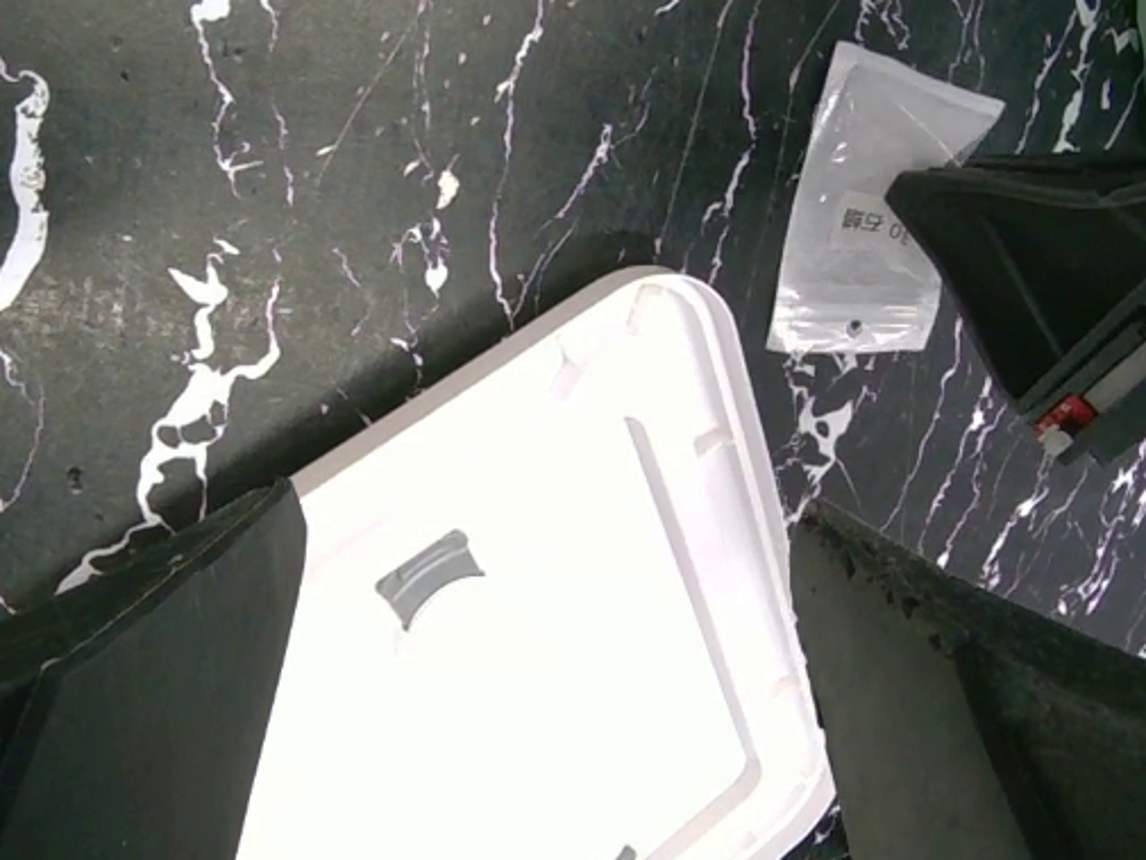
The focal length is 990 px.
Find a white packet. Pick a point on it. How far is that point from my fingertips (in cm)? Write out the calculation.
Where the fingertips would meet: pixel (538, 503), depth ≈ 14.9 cm
White packet: pixel (856, 307), depth ≈ 33.6 cm
Ahead = object depth − fingertip depth = 33.6 − 14.9 = 18.7 cm
Right of the fingertips ≈ 10.6 cm
Down from the fingertips ≈ -4.5 cm
Distance = √(ahead² + right² + down²) = √(18.7² + 10.6² + (-4.5)²) = 22.0 cm
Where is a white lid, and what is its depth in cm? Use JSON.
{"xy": [541, 761], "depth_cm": 33.6}
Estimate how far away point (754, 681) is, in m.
0.381
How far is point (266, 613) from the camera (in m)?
0.132
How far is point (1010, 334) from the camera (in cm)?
27.3
